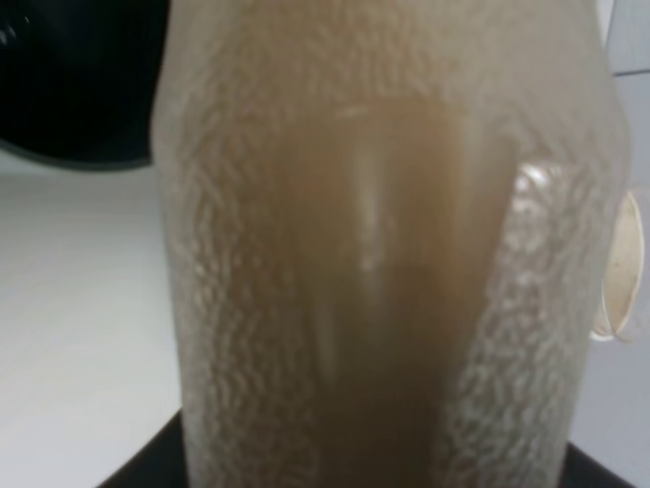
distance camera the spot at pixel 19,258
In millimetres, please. About 213 mm.
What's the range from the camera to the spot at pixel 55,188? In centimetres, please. Roughly 21.9 cm from the viewpoint.
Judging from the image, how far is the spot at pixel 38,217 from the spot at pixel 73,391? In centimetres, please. The distance is about 6.4 cm.
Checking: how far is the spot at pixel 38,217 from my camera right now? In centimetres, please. It's about 21.6 cm away.
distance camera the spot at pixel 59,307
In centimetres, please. 22.1 cm or so.
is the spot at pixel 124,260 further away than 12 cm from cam Yes.
